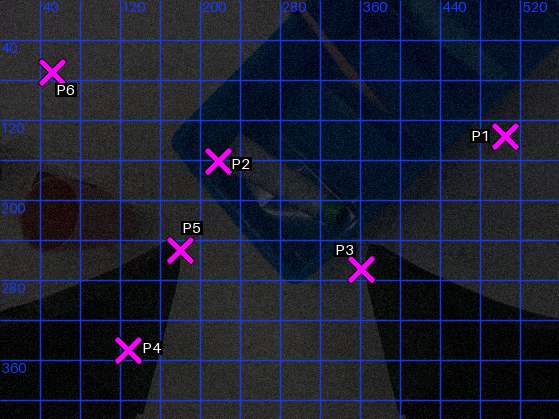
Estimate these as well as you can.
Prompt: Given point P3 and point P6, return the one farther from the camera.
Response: point P6

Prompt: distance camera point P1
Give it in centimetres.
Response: roughly 35.3 centimeters

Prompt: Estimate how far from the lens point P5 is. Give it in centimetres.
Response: roughly 42.4 centimeters

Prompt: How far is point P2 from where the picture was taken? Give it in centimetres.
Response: roughly 42.1 centimeters

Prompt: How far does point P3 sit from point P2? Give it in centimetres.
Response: roughly 20.9 centimeters

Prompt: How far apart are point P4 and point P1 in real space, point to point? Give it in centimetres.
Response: roughly 39.5 centimeters

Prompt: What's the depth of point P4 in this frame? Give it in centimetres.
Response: roughly 10.0 centimeters

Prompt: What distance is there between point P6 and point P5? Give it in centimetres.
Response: roughly 35.1 centimeters

